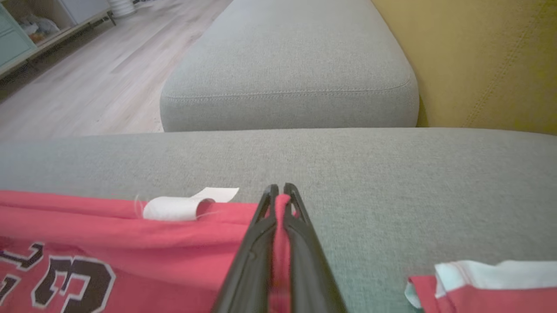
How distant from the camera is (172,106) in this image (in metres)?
0.446

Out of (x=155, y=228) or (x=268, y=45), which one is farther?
(x=268, y=45)

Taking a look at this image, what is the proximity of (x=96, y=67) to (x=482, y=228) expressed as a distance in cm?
215.3

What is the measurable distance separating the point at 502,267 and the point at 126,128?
4.005ft

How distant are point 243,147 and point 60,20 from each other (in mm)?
2744

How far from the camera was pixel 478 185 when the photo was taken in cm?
19.7

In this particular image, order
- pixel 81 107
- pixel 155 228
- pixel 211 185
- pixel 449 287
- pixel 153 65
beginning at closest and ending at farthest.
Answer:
pixel 449 287
pixel 155 228
pixel 211 185
pixel 81 107
pixel 153 65

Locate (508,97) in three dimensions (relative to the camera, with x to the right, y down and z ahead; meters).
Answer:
(0.338, -0.113, 0.297)

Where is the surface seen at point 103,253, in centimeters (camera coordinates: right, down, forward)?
(-12.3, 5.6, 14.6)

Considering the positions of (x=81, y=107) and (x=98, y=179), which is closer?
(x=98, y=179)

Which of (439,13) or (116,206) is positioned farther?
(439,13)

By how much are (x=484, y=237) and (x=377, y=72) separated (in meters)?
0.332

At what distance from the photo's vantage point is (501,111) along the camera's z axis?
0.315 meters

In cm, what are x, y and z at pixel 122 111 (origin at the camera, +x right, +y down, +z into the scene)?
(-78.9, -31.7, 106.6)

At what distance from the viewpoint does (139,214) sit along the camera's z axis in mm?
155

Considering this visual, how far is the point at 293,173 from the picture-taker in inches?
8.76

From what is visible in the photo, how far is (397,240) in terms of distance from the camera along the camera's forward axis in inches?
6.50

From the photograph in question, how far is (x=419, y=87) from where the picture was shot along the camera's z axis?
0.455 metres

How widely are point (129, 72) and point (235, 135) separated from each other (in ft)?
5.019

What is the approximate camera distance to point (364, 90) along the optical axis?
0.385 metres

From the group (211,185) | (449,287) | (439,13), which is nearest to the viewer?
(449,287)

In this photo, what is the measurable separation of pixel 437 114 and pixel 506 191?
267mm

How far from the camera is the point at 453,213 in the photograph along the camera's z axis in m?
0.177
